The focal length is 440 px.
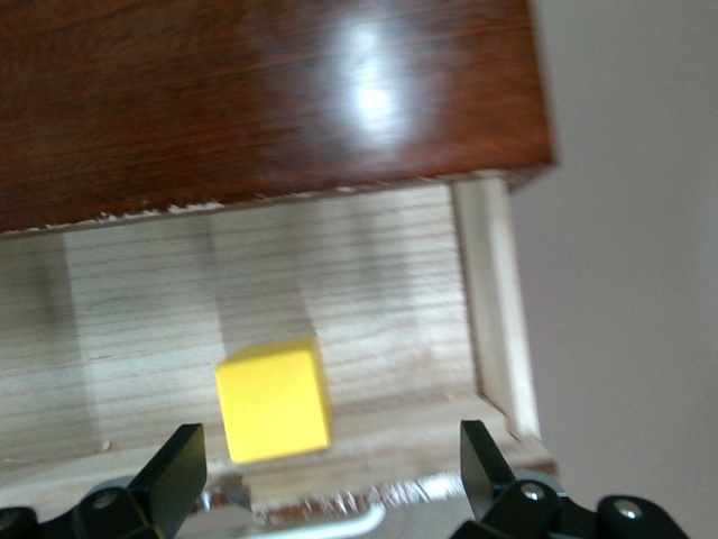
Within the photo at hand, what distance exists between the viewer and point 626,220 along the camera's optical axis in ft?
0.903

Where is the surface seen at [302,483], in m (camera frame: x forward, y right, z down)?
(0.202, -0.028, 0.099)

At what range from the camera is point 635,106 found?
276mm

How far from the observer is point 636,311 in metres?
0.276

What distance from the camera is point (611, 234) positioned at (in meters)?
0.275

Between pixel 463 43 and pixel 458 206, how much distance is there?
105mm

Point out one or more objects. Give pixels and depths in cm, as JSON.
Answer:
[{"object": "yellow block", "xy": [272, 398], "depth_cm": 21.0}, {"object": "drawer", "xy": [370, 282], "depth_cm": 26.3}]

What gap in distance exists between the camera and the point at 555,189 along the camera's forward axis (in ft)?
0.899

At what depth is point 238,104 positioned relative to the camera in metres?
0.174

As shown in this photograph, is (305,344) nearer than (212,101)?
No

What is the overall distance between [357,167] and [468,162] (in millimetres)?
45

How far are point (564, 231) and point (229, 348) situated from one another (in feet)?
0.724

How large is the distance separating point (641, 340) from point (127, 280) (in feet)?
1.058

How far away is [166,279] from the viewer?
0.259 meters

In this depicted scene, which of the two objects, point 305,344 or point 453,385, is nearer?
point 305,344

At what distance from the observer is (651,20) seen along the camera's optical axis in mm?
276

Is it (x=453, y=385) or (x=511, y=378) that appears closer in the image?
(x=511, y=378)

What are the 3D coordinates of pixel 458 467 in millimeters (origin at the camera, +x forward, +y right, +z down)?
(200, 45, 91)
